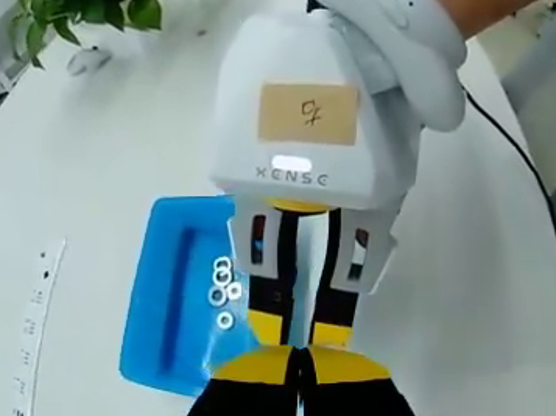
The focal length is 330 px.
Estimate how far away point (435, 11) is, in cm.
6.5
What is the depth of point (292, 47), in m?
0.08
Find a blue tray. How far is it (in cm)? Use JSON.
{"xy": [175, 343], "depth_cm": 26.5}
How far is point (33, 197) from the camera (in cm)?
40.1
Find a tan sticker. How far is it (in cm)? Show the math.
Location: (316, 114)
Endpoints: (259, 110), (357, 115)
Size in pixels = sqrt((357 - 259)^2 + (115 - 110)^2) = 98 px
Real size ≈ 2.5 cm
Depth = focal length * real size / size in pixels = 330 * 2.5 / 98 = 8.4 cm
